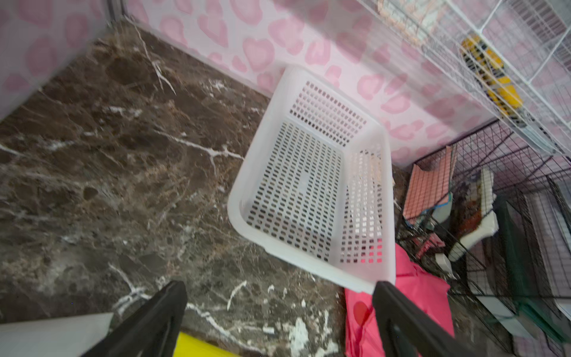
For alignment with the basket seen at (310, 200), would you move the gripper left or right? From what I can see, right.
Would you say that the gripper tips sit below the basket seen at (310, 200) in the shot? Yes.
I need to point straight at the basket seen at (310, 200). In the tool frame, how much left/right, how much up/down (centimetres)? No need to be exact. Move the gripper 6 cm to the right and 14 cm down.
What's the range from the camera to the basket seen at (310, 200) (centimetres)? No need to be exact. It's about 41 cm away.
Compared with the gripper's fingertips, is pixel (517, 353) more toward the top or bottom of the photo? Pixel (517, 353) is closer to the bottom edge than the gripper's fingertips.
